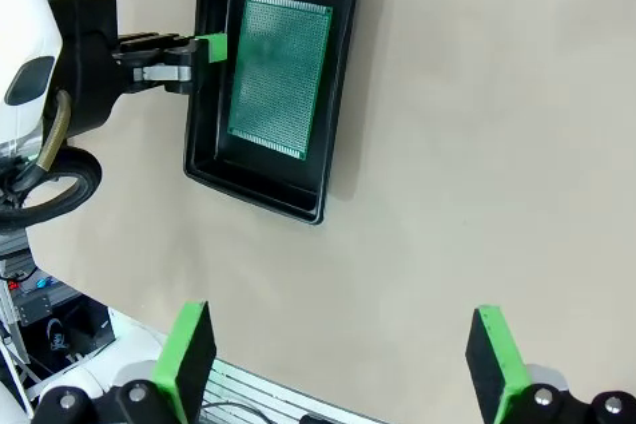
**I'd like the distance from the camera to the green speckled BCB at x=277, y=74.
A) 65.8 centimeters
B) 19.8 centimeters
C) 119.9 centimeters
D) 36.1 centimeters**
D

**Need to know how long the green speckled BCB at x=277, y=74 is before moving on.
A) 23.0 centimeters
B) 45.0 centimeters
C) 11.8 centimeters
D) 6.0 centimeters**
C

